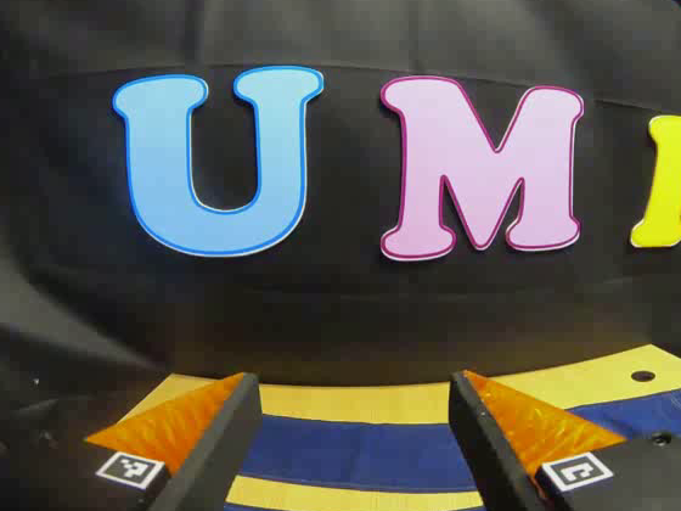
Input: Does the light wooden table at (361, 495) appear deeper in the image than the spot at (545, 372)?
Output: No
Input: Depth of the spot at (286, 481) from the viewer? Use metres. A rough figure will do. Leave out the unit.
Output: 0.44
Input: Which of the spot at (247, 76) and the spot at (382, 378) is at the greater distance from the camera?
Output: spot at (382, 378)
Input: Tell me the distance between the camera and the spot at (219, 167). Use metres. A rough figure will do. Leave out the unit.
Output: 0.52
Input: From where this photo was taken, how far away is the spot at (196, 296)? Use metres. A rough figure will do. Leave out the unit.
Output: 0.60
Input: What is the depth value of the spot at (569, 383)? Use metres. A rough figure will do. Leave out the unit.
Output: 0.63
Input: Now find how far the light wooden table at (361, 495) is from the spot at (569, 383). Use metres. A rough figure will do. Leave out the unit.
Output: 0.47
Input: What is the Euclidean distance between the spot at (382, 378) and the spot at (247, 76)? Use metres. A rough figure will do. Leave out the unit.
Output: 0.61
